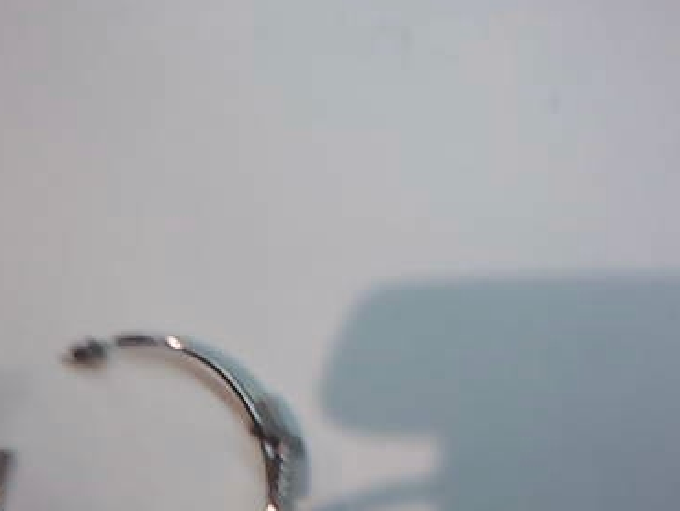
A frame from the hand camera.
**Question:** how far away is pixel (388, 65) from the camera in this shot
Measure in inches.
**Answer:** I'd say 6.2 in.

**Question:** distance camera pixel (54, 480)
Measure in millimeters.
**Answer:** Depth: 144 mm.

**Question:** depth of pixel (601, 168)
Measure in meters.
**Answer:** Looks like 0.142 m.

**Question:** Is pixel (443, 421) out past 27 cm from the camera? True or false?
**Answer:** False.

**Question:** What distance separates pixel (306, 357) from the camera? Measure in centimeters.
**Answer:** It's roughly 14.2 cm from the lens.

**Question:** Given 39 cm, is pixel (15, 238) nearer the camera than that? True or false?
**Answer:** True.

